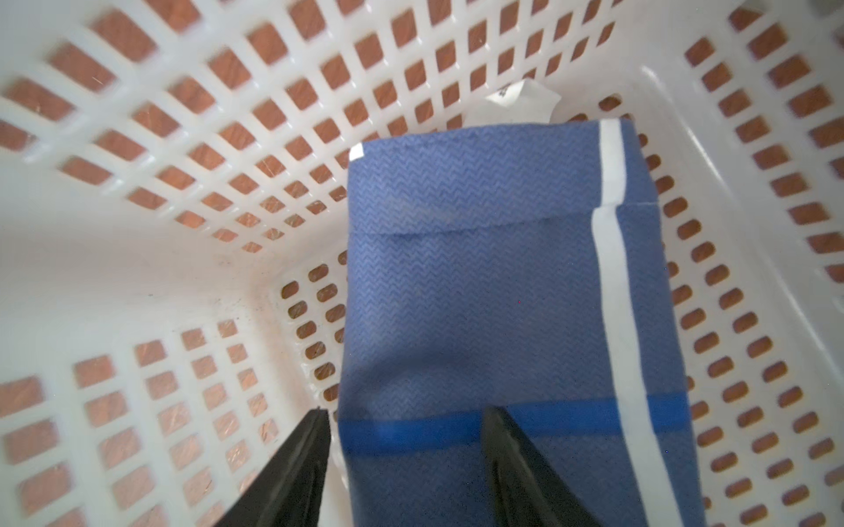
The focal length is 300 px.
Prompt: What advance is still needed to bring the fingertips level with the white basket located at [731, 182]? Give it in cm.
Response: 5 centimetres

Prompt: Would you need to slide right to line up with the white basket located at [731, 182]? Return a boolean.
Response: True

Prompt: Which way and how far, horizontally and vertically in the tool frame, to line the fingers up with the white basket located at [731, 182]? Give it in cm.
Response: 12 centimetres right; 6 centimetres up

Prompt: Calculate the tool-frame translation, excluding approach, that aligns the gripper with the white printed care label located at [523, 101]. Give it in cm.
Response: 4 centimetres right; 9 centimetres up

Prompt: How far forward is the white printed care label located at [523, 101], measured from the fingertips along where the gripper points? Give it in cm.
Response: 7 centimetres

